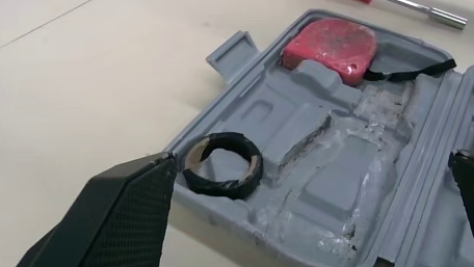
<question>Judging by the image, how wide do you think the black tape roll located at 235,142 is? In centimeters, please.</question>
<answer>Roughly 4.3cm.</answer>
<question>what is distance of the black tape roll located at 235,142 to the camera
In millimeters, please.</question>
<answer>Roughly 226mm.</answer>
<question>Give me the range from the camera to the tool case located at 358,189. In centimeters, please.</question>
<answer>The camera is 22.2cm from the tool case located at 358,189.</answer>
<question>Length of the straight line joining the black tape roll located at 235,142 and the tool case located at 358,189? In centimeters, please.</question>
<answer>~7.2cm</answer>
